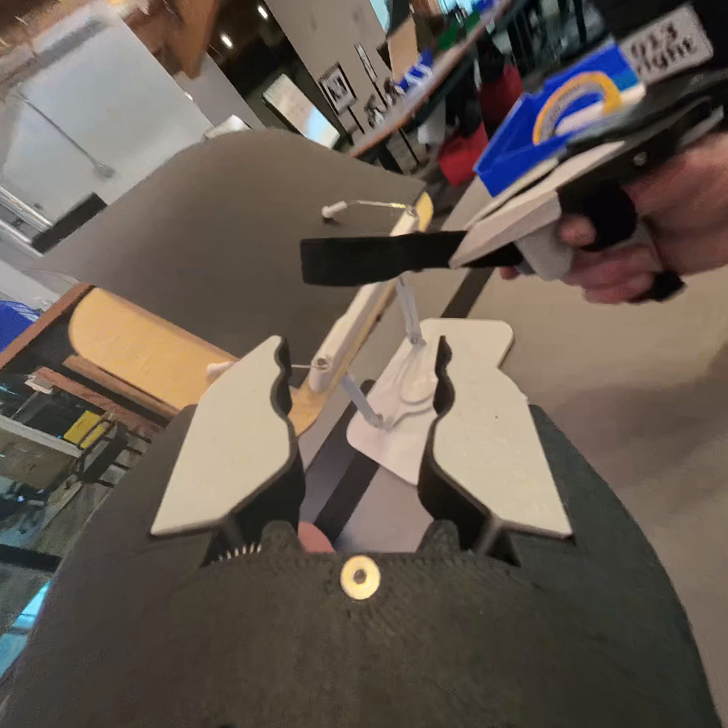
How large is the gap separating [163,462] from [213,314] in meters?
0.227

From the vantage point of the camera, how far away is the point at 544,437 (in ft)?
0.259

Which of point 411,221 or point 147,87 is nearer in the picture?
point 411,221

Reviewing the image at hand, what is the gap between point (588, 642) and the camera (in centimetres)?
4.3

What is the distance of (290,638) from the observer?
43 mm

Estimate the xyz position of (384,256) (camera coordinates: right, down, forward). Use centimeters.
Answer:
(1.2, -6.3, 18.1)

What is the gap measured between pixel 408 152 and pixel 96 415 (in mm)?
4916

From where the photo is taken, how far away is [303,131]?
1394 mm

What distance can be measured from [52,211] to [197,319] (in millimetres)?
4410

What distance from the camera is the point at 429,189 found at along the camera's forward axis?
9.607 feet

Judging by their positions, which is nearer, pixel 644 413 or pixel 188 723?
pixel 188 723

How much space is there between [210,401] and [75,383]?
75.27 inches

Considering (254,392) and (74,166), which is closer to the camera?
(254,392)

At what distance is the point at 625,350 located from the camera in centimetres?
28.3

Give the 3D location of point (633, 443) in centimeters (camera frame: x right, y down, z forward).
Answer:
(20.8, 6.1, 24.0)

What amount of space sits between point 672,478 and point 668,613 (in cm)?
23.8

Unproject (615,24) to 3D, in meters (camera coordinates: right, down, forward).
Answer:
(0.141, -0.190, 0.172)

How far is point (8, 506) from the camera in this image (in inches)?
161.60

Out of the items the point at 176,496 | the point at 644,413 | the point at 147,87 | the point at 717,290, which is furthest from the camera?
the point at 147,87

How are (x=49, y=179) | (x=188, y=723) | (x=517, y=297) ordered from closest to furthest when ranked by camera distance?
(x=188, y=723)
(x=517, y=297)
(x=49, y=179)

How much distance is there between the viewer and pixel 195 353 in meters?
0.257

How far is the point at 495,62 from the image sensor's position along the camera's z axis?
258.9 centimetres

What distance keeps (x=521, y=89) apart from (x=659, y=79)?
362.8 cm
